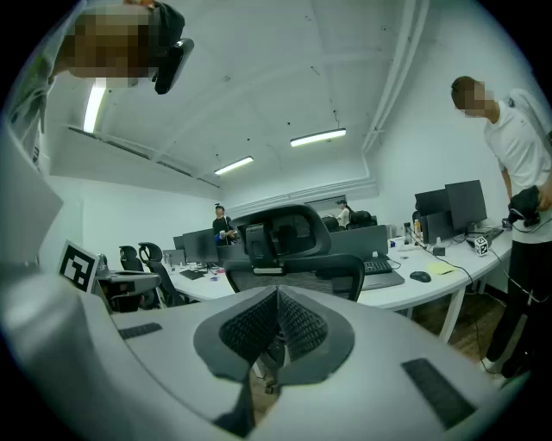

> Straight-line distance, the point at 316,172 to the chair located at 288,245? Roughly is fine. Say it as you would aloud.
three hundred eighty-five centimetres
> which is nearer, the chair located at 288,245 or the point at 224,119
the chair located at 288,245
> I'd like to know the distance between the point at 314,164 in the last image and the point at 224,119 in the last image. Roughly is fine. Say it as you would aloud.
two hundred seventy-one centimetres
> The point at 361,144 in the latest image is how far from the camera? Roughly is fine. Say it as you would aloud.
three hundred sixteen centimetres
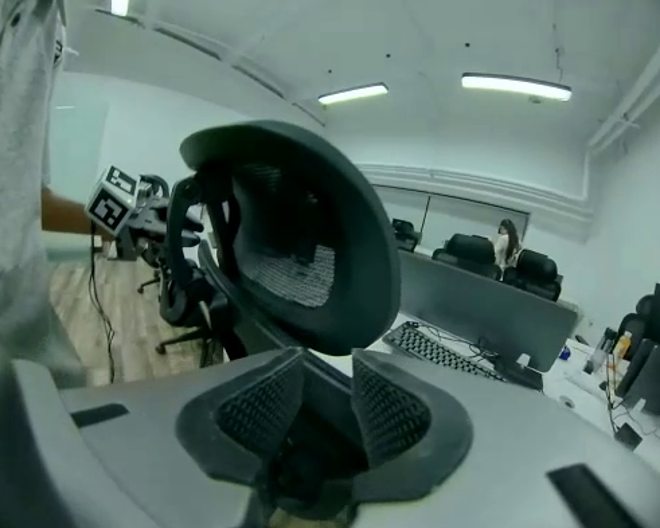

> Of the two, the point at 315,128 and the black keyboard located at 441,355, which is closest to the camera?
the black keyboard located at 441,355
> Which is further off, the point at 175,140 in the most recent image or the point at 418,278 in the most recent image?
the point at 175,140 in the most recent image
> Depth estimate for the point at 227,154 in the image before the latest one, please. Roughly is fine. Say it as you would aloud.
three hundred thirty-nine centimetres
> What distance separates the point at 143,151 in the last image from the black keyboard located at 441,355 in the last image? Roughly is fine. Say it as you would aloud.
three hundred eighty-three centimetres
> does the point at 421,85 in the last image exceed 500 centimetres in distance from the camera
no
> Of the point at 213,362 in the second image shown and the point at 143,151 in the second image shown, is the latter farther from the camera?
yes
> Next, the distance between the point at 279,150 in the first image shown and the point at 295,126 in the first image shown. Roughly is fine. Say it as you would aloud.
ninety-five centimetres
